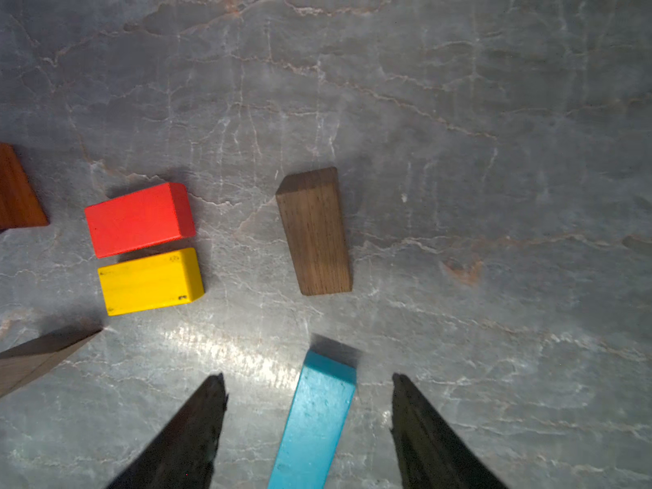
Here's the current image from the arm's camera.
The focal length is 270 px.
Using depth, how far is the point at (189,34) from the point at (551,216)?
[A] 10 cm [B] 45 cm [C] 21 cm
[C] 21 cm
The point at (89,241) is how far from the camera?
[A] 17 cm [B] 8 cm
[A] 17 cm
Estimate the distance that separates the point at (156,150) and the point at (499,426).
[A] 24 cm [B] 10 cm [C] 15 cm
[A] 24 cm
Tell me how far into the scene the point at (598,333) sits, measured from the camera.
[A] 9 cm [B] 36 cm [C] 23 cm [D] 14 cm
[D] 14 cm
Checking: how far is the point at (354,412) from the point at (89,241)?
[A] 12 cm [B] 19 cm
[B] 19 cm
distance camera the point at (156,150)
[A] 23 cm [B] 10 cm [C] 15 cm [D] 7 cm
[C] 15 cm
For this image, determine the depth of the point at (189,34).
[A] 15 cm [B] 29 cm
[A] 15 cm
